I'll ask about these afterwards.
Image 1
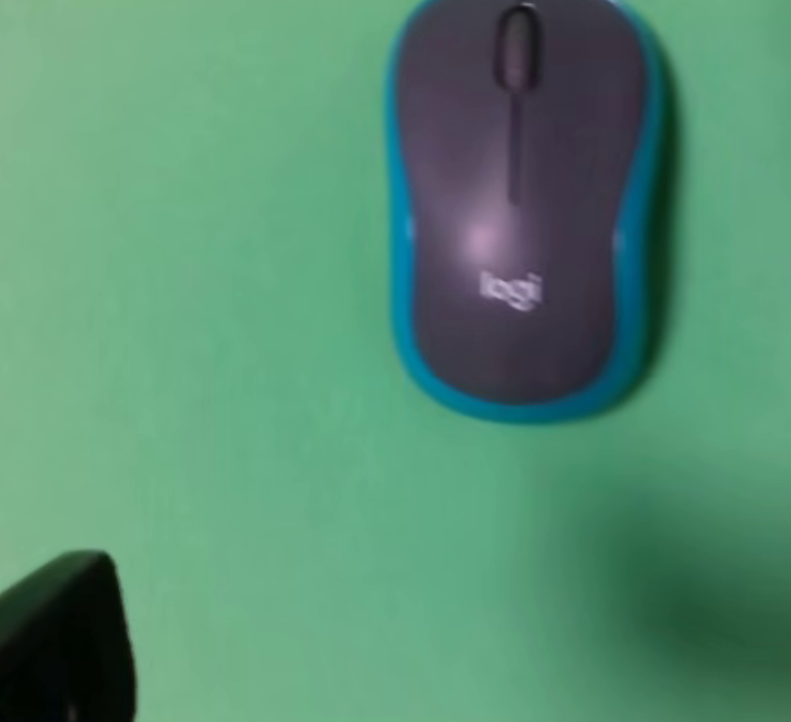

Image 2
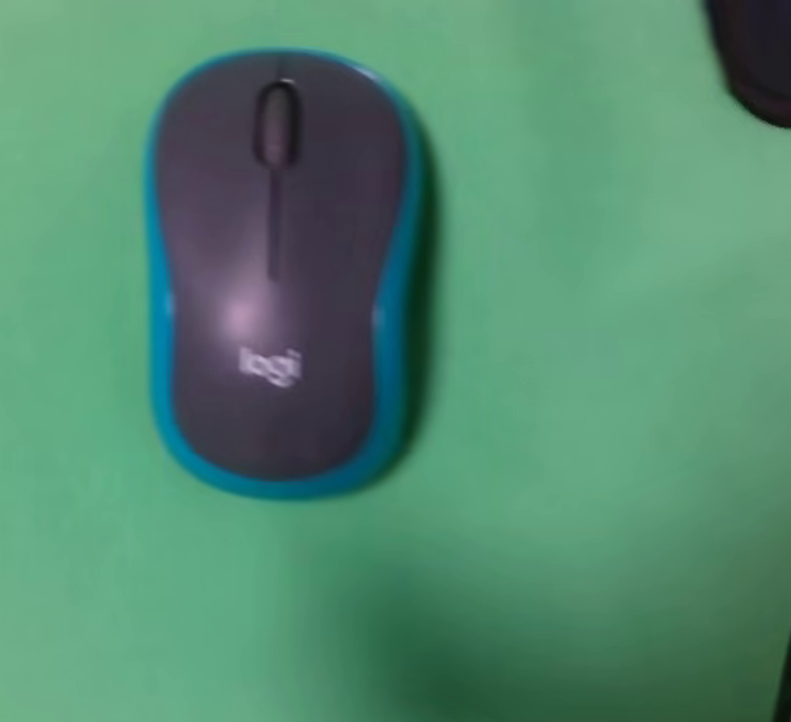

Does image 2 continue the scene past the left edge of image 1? no
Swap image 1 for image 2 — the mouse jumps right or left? left
